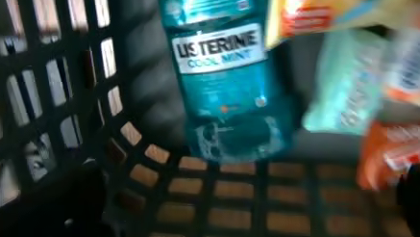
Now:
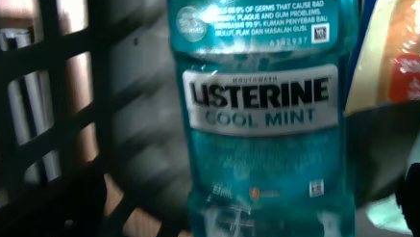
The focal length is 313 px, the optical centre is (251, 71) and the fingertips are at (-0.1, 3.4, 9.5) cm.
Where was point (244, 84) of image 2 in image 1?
[207, 39]
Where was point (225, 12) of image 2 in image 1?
out of view
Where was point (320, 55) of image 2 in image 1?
[246, 17]
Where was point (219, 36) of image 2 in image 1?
[189, 13]
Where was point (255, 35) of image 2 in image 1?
[208, 9]
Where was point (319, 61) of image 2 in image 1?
[247, 21]
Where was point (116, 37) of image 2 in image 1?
[127, 29]
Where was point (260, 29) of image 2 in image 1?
[210, 6]
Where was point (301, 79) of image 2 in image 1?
[238, 32]
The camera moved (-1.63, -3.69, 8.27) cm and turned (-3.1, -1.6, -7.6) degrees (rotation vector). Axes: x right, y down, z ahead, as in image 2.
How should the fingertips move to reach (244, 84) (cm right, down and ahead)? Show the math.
Match in image 1: (207, 39)
Lens distortion: small
Corrected for the turn = (207, 39) rotated by (3.1, 1.6, 7.6) degrees = (221, 17)
Shift in y = 17 - 84 = -67 px
Pixels from centre = 17 - 71 = -54 px
Depth = (focal length * move down - pixels from centre * move ahead) / shift = (313 * (-3.69) - (-54) * 8.27) / (-67) = (-1154.97 - (-446.58)) / (-67) = -708.39 / (-67) = 10.6 cm
Right of the camera = (x - centre x) * depth / focal length = (244 - 251) * 10.6 / 313 = -0.2 cm
Down from the camera = (y - centre y) * depth / focal length = (84 - 71) * 10.6 / 313 = 0.4 cm
From the fingertips = (right, down, depth) - fingertips = (-0.2, 0.4, 10.6) - (-0.1, 3.4, 9.5) = (-0.1, -3.0, 1.1) cm
Between the fingers? no
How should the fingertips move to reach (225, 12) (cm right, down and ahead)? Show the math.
Match in image 1: out of view, so can't triangulate
Estimated depth: about 10.0 cm
Right of the camera = (x - centre x) * depth / focal length = (225 - 251) * 10.0 / 313 = -0.8 cm
Down from the camera = (y - centre y) * depth / focal length = (12 - 71) * 10.0 / 313 = -1.9 cm
From the fingertips = (right, down, depth) - fingertips = (-0.8, -1.9, 10.0) - (-0.1, 3.4, 9.5) = (-0.7, -5.3, 0.5) cm
Between the fingers? no
